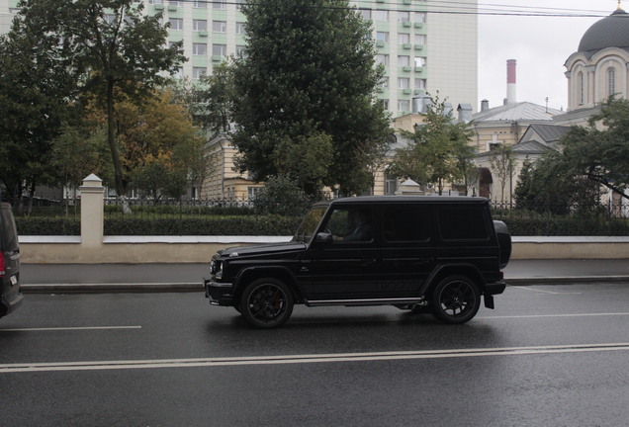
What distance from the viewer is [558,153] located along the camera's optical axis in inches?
998

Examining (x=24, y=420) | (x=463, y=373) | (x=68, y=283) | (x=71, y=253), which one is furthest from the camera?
(x=71, y=253)

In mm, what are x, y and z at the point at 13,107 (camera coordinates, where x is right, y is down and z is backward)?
(-13000, -4589, -28156)

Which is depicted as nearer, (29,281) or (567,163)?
(29,281)

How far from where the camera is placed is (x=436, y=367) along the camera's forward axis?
7340mm

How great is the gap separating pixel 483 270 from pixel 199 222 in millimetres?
12238

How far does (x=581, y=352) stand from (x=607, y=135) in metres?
17.7

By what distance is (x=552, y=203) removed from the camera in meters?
23.0

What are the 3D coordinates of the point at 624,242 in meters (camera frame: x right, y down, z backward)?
(10.88, 1.02, -22.89)

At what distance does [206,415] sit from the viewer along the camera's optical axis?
5.54 metres

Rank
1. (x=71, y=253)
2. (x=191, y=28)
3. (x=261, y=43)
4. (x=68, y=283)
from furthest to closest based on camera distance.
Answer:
(x=191, y=28)
(x=261, y=43)
(x=71, y=253)
(x=68, y=283)

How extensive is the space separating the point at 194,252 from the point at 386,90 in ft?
206

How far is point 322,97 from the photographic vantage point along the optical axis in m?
31.1

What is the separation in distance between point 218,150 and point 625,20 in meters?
35.0

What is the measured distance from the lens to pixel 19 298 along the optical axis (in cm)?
937

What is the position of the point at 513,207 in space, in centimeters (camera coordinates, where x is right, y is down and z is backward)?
(695, -22, -2275)

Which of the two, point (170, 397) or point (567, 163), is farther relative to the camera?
point (567, 163)

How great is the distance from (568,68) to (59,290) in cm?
5074

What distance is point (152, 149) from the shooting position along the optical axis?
1881 inches

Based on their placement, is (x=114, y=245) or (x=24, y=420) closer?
(x=24, y=420)

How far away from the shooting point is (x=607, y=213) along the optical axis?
908 inches

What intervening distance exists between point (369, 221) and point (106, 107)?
29.4 m

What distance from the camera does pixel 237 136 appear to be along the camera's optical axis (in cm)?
3234
